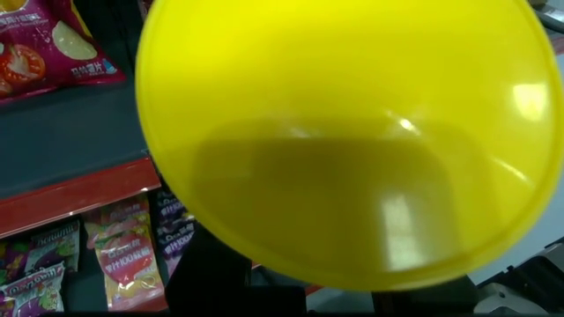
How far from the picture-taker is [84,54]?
0.380 metres

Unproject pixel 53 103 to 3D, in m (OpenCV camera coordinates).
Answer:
(-0.311, -0.083, 0.384)

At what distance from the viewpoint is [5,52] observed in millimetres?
348

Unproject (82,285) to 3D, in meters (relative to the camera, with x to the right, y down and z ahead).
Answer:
(-0.447, 0.272, 0.634)

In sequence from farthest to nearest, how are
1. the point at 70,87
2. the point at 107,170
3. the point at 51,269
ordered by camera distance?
the point at 51,269 > the point at 70,87 > the point at 107,170

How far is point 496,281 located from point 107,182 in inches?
21.25

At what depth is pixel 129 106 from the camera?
0.378 m

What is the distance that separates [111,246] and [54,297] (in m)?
0.137

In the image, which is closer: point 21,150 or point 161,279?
point 21,150

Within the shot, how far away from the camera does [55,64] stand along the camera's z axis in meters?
0.370

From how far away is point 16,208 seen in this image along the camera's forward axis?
0.291 metres

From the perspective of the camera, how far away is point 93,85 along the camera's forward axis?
1.343 feet

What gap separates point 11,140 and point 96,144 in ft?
0.351

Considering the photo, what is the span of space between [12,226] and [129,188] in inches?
4.63

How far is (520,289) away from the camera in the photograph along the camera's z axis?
0.406 metres

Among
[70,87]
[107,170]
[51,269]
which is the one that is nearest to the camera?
[107,170]

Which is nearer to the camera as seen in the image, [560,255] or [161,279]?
[560,255]

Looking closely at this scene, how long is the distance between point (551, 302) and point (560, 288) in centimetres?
2.7

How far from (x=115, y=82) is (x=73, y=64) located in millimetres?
54

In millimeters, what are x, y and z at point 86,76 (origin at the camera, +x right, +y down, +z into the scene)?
(-273, -124, 396)

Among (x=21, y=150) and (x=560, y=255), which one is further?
(x=560, y=255)

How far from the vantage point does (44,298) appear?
0.587 m

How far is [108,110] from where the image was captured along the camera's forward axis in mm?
373
